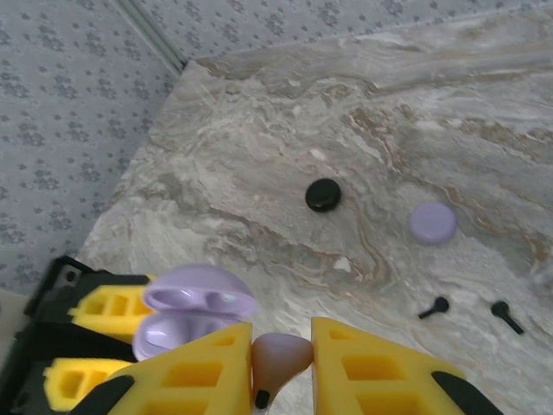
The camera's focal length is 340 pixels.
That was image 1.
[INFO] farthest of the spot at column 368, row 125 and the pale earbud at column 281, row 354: the spot at column 368, row 125
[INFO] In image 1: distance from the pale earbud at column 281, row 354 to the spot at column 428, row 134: 432 mm
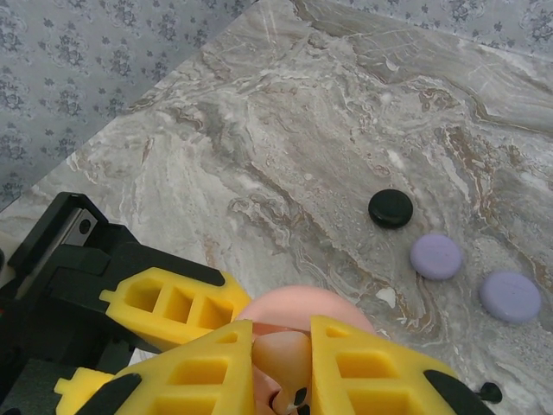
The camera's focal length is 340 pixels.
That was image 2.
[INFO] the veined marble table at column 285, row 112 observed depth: 511 mm
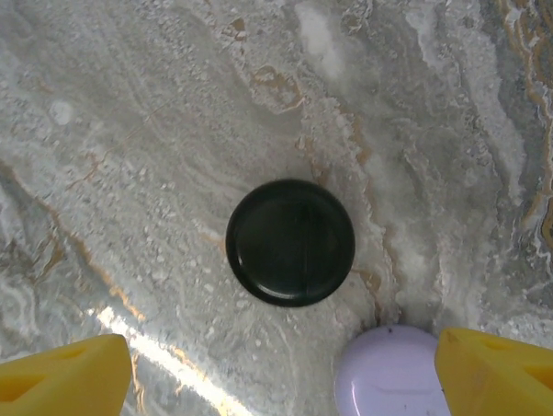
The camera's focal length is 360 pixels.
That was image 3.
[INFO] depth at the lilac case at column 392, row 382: 130 mm
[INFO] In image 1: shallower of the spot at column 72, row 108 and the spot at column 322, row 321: the spot at column 322, row 321
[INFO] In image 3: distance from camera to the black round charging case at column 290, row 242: 130 mm
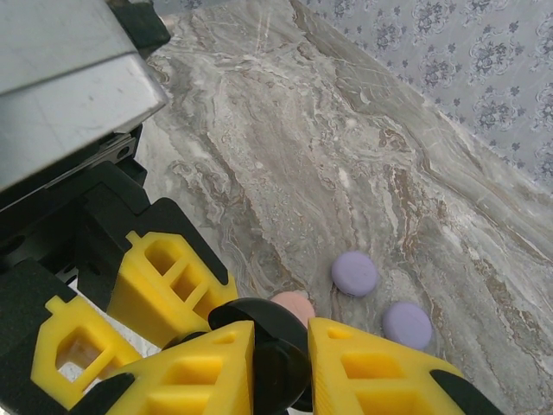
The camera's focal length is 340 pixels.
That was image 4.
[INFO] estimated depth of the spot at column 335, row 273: 359 mm
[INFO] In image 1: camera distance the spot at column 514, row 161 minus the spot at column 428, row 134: -65 mm
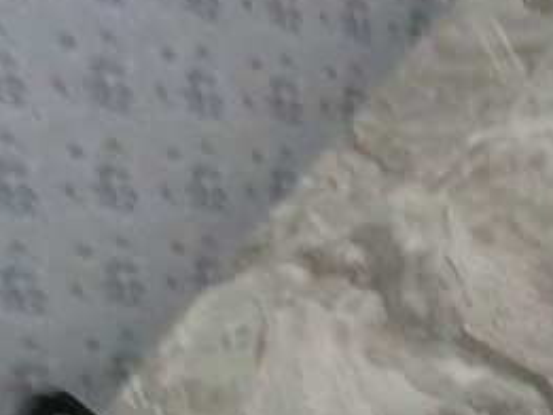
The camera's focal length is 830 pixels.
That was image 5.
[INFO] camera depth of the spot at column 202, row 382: 653 mm
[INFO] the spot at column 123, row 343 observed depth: 782 mm
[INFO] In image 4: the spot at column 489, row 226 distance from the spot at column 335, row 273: 244 mm
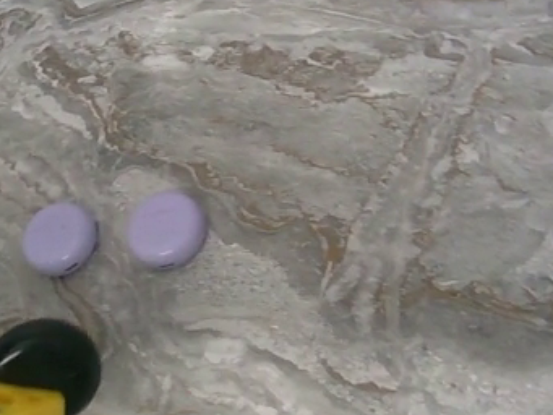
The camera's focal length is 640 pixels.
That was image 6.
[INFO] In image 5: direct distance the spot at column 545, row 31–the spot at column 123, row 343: 468 mm
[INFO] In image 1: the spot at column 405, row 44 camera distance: 538 mm
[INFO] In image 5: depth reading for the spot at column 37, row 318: 738 mm
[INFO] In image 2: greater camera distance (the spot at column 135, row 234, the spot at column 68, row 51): the spot at column 68, row 51
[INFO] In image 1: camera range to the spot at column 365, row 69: 551 mm
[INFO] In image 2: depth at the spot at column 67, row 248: 119 mm
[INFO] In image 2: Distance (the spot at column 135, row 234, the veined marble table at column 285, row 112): 278 mm
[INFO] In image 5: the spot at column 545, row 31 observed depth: 694 mm
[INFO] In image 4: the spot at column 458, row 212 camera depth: 453 mm
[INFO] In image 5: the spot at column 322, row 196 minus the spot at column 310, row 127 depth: -119 mm
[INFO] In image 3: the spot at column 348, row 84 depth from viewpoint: 144 mm
